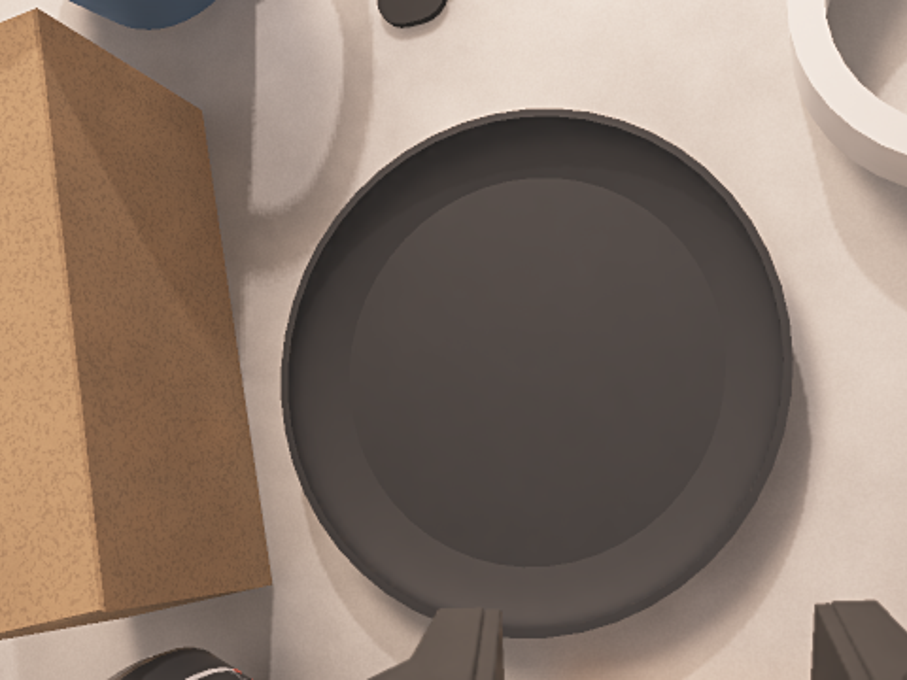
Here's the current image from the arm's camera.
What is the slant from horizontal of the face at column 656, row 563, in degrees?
25

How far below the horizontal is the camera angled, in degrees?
67

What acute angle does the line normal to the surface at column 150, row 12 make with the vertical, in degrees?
83

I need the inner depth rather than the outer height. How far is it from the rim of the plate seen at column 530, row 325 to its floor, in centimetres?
0.9

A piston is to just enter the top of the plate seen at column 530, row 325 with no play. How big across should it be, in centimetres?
14.3

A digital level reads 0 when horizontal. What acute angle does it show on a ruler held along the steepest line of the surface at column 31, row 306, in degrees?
0

